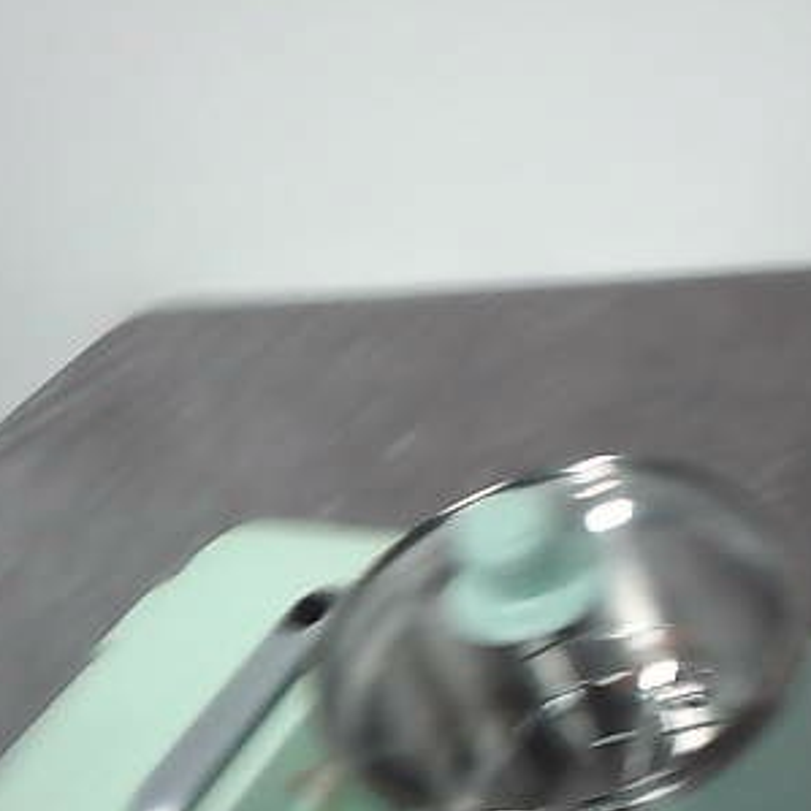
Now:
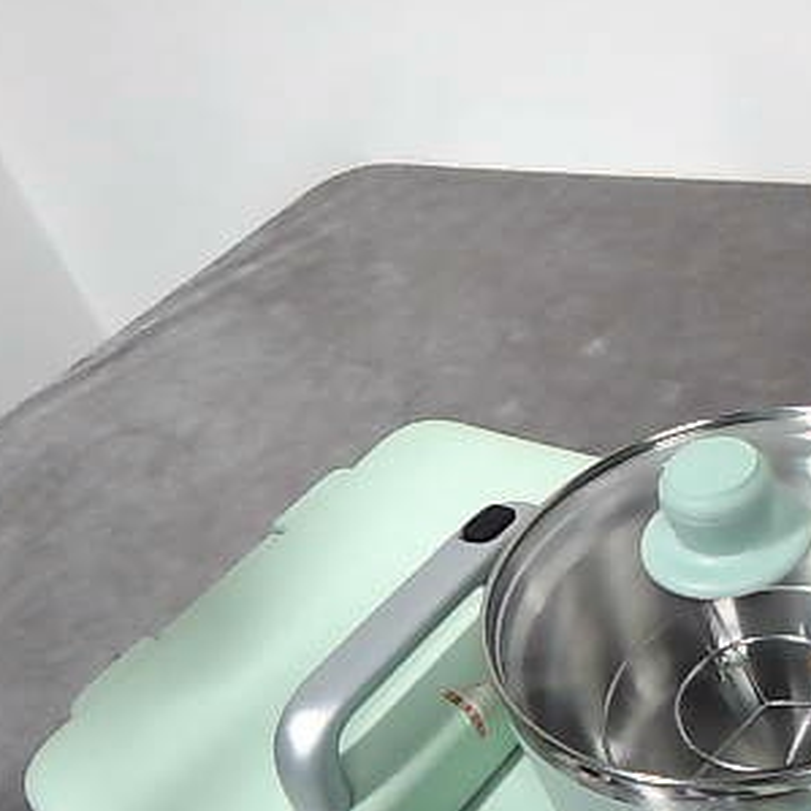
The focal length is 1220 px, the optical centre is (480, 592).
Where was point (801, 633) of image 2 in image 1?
[621, 673]
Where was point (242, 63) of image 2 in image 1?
[26, 213]
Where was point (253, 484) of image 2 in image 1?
[78, 615]
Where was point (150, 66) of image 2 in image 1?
out of view
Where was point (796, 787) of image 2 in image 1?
[625, 806]
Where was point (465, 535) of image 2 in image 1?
[287, 624]
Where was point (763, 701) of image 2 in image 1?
[596, 739]
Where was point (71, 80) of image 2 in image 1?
out of view
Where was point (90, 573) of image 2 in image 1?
out of view
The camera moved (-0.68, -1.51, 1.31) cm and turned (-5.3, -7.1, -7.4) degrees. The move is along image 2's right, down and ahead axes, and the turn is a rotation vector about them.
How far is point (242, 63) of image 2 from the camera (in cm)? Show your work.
Match in image 1: (26, 213)
Lens distortion: small
Without the rotation = (26, 213) rotated by (5.3, 7.1, 7.4) degrees = (237, 55)
Parallax in y = 55 − 63 = -8 px, too small to triangulate
Depth by eye ≈ 111.3 cm
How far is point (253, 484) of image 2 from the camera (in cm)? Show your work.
Match in image 1: (78, 615)
Lens distortion: small
Without the rotation = (78, 615) rotated by (5.3, 7.1, 7.4) degrees = (246, 462)
Parallax in y = 462 − 484 = -22 px
Pixels from centre = 462 − 592 = -130 px
Depth = (focal length × move down − pixels from centre × move ahead) / parallax = (1220 × (-1.51) − (-130) × 1.31) / (-22) = (-1842.2 − (-170.3)) / (-22) = -1671.9 / (-22) = 76.0 cm
